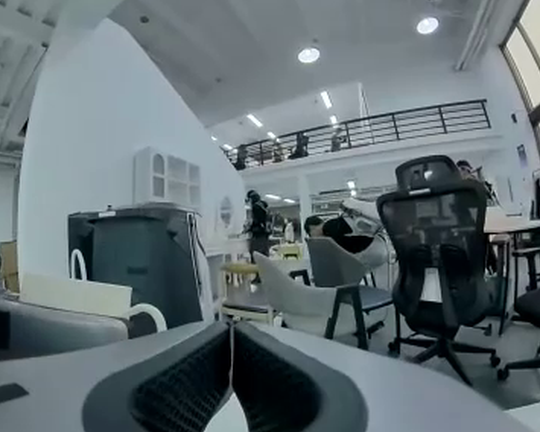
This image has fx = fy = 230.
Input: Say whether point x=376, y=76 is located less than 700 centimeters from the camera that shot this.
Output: yes
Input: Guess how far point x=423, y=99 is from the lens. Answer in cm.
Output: ~484.9 centimeters
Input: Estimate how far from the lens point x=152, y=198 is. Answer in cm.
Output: ~233.2 centimeters
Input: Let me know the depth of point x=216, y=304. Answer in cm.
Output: ~150.4 centimeters
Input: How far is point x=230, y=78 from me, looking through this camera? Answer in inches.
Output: ~251.7 inches
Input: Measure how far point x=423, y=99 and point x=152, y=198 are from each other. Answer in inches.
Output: ~244.9 inches
